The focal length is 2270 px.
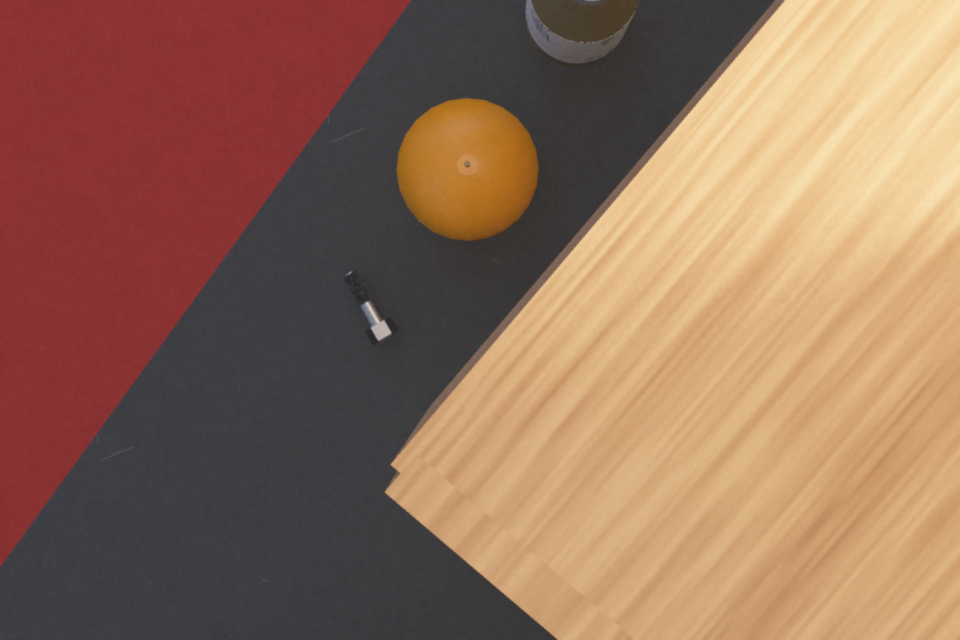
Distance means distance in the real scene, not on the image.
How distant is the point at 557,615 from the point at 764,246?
112 millimetres

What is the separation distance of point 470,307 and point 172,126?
0.918 meters

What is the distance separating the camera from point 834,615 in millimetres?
598

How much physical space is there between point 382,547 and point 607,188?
203 millimetres

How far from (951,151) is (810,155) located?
0.037m

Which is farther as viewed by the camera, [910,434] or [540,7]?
[540,7]

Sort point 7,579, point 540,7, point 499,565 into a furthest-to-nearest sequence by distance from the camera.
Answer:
1. point 7,579
2. point 540,7
3. point 499,565

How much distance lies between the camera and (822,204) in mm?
598

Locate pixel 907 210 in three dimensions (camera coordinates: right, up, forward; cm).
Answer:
(11.3, 2.9, 59.8)

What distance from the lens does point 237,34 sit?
1.954 m

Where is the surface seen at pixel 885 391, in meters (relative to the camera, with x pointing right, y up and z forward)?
(0.107, -0.019, 0.598)

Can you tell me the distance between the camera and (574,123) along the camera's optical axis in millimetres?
1089

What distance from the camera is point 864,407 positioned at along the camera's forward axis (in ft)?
1.961

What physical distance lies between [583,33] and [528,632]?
295mm

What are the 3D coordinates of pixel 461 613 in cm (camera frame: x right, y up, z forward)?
(-0.9, -14.1, 108.7)

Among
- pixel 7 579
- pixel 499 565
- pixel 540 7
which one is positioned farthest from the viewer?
pixel 7 579

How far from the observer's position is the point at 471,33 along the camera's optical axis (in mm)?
1089

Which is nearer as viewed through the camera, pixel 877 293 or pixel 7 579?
pixel 877 293

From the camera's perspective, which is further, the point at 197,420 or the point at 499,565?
the point at 197,420

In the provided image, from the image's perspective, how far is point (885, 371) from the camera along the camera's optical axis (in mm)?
598

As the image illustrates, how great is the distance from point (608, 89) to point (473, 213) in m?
0.105

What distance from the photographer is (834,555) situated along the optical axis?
1.961ft

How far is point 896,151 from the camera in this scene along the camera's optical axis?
598mm
